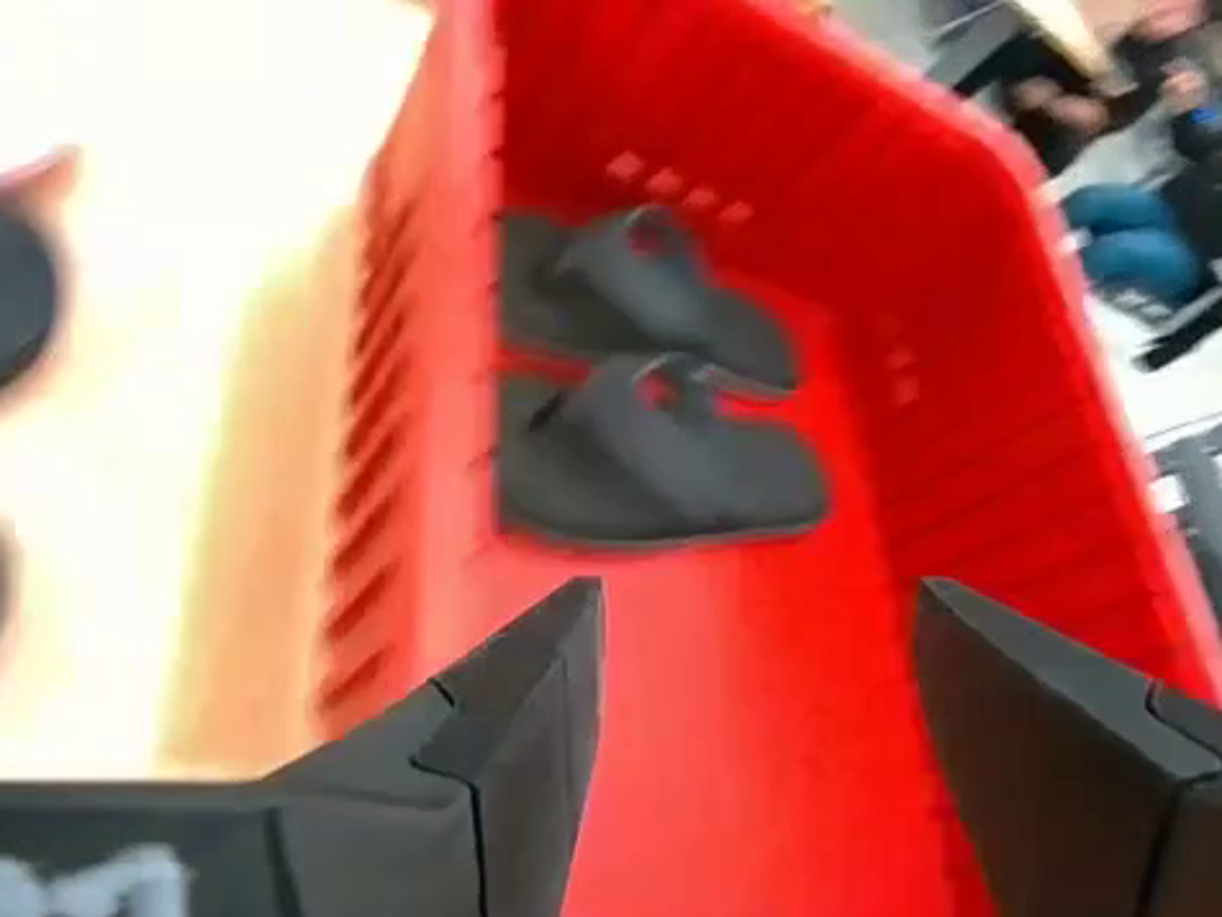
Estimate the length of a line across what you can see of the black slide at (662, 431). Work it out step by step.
Physical size ~ 11.6 cm
Opposite edges: (662, 358), (662, 543)
Size in the image = 543 - 358 = 185 px
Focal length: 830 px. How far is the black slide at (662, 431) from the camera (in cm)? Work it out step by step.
Distance from the camera = focal length * physical size / size in the image = 830 * 11.6 / 185 = 52.0 cm
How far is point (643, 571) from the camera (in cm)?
50.4
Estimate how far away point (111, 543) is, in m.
0.350
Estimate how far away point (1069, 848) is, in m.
0.071
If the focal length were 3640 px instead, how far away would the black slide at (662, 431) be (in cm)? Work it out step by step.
Distance from the camera = focal length * physical size / size in the image = 3640 * 11.6 / 185 = 228.2 cm
